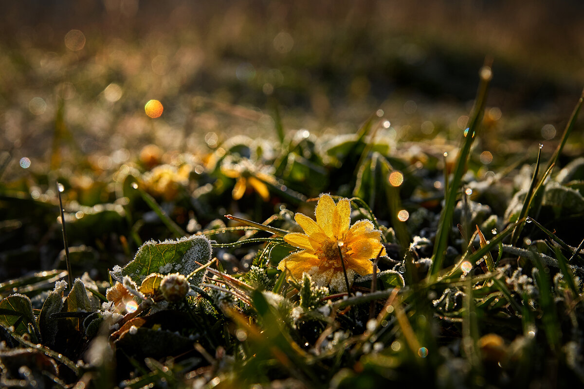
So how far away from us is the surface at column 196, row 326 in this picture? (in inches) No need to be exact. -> about 6 in
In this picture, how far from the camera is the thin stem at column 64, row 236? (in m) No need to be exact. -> about 0.15 m
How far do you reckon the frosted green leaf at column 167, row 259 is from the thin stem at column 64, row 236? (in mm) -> about 29 mm
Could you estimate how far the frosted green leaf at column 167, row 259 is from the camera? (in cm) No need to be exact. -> about 16 cm
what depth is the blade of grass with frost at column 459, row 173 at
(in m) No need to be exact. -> about 0.14 m
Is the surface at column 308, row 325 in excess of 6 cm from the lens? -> yes
